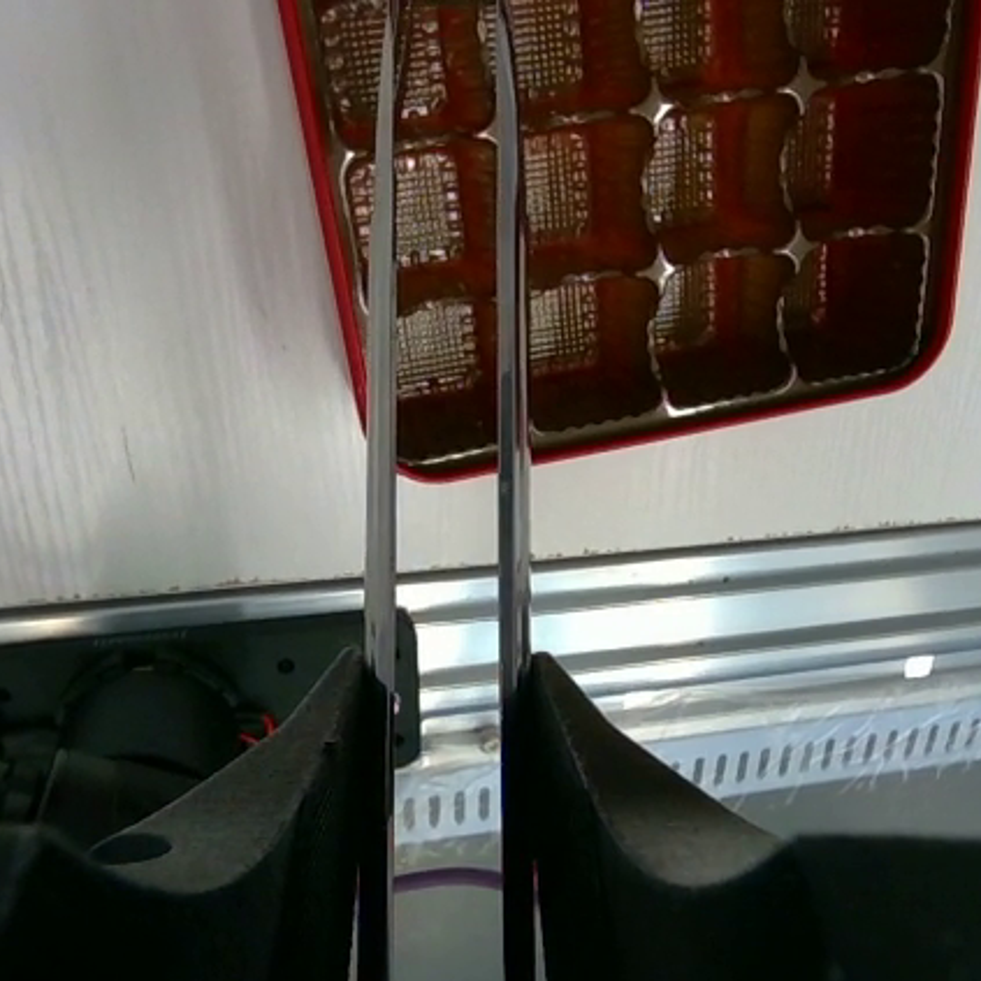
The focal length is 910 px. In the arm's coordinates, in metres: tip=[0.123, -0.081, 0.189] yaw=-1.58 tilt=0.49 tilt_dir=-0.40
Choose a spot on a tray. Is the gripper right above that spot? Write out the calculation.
Tray: at (750, 163)
Going straight down, the gripper lands at: (344, 400)
Gap right in the picture ≈ 0.124 m
Gap up in the picture ≈ 0.076 m
Picture right, in the arm's axes = (cos(yaw), sin(yaw)) = (cos(-1.58), sin(-1.58)) = (-0.009, -1.000)
Picture up, in the arm's axes = (-sin(yaw), cos(yaw)) = (1.000, -0.009)
Move = gap right × picture right + gap up × picture up = 0.124 × (-0.009, -1.000) + 0.076 × (1.000, -0.009) = (0.075, -0.125) m
Goal = tip + move = (0.123, -0.081) + (0.075, -0.125) = (0.198, -0.206) m
Length of the move = √(0.075² + (-0.125)²) = 0.146 m
Lined up (within 0.02 m)? 0.146 ≥ 0.02, so no
